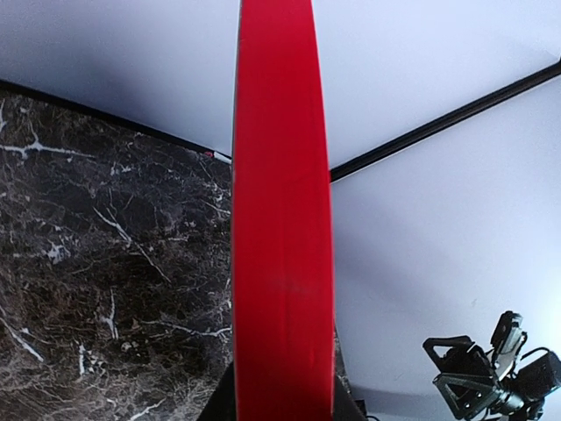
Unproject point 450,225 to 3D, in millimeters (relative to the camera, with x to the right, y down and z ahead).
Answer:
(492, 40, 736)

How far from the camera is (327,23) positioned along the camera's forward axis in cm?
42.2

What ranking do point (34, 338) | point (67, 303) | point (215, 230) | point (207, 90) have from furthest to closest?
point (215, 230) > point (207, 90) > point (67, 303) > point (34, 338)

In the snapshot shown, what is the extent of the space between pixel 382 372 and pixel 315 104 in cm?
92.3

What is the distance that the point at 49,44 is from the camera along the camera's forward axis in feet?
1.014

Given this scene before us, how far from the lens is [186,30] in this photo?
1.249ft

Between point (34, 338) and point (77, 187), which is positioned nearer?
point (34, 338)

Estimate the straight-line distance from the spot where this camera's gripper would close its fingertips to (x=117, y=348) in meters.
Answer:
0.357

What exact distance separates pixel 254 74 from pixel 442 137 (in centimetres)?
89.5

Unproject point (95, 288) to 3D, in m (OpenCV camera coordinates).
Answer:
(-0.243, 0.106, 0.355)

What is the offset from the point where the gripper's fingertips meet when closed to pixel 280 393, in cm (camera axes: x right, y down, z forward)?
(-0.1, -1.5, -3.6)

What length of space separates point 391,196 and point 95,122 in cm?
78.9

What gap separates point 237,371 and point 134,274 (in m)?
0.413

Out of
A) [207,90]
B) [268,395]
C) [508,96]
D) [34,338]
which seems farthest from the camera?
[508,96]

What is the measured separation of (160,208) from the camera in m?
0.500

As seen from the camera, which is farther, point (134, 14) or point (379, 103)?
point (379, 103)

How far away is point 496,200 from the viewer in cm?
66.3

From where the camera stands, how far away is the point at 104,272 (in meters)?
0.375

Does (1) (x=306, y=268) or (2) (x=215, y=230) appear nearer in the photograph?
(1) (x=306, y=268)

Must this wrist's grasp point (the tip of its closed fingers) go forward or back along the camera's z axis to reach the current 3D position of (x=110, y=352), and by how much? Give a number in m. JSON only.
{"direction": "forward", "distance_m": 0.241}

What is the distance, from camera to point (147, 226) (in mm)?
465

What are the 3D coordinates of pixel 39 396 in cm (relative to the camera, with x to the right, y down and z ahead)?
(-27.6, 21.7, 23.2)

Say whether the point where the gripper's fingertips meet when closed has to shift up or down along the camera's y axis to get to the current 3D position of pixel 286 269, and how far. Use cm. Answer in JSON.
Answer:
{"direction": "up", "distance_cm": 4.2}

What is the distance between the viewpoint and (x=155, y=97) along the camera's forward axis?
1.614 feet

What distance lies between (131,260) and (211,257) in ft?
0.555

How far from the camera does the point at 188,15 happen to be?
0.356 m

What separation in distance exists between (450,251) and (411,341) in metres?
0.278
